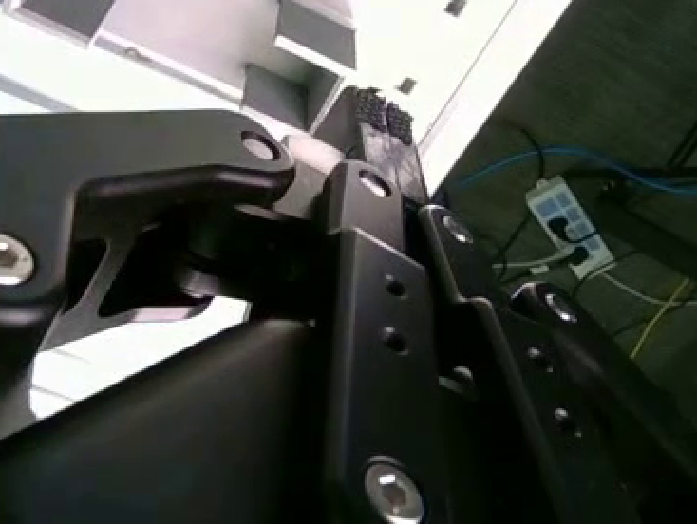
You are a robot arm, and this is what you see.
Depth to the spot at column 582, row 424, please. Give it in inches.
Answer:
Approximately 3.8 in.
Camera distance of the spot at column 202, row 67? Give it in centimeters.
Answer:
I'd estimate 32.3 cm.
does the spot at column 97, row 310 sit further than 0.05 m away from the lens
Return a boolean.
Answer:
true
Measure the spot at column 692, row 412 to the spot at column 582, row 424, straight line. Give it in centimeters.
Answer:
Around 180.9 cm, point to point.
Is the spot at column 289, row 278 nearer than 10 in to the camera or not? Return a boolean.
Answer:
true
